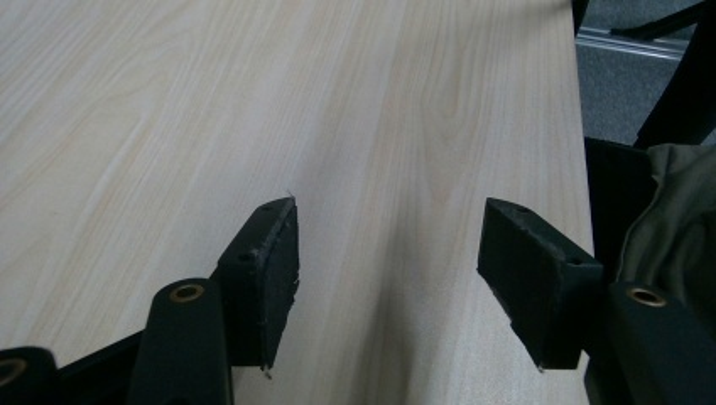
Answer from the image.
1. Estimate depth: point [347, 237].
16.4cm.
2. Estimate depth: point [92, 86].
20.3cm.
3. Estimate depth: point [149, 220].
16.7cm.
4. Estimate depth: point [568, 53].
22.0cm.
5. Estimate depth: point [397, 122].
19.5cm.
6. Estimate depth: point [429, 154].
18.5cm.
